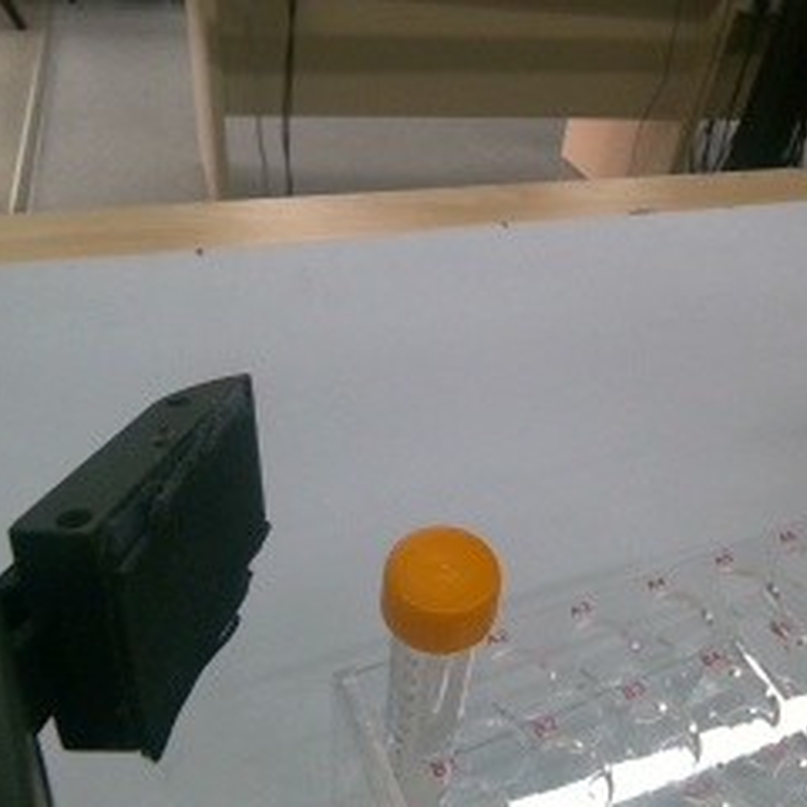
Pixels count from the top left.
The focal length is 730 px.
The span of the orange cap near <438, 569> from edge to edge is 2 centimetres.
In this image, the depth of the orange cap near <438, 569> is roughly 13 centimetres.
